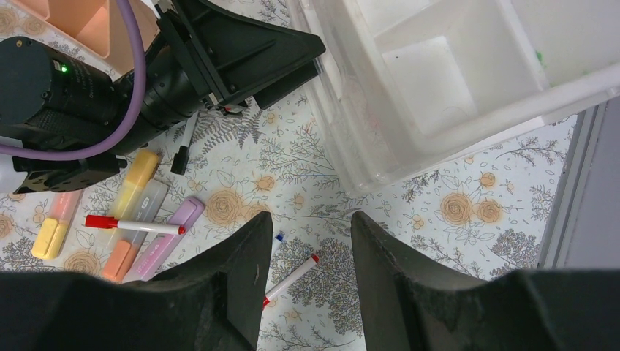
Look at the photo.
From the lens, the point at (162, 68) is about 245 millimetres away.
Looking at the point at (221, 332) and the point at (76, 57), what sits nearer the lens is the point at (221, 332).
Relative to the camera, the point at (155, 104) sits at a depth of 254 millimetres.
The point at (312, 55) appears at a camera distance of 234 millimetres.
The z-distance from the camera to the point at (210, 95) is 235 millimetres.
The 3D distance between the point at (561, 210) and the point at (76, 57) comes to 635 millimetres.
The vector from the point at (221, 332) to the point at (210, 95) has a length of 200 millimetres.
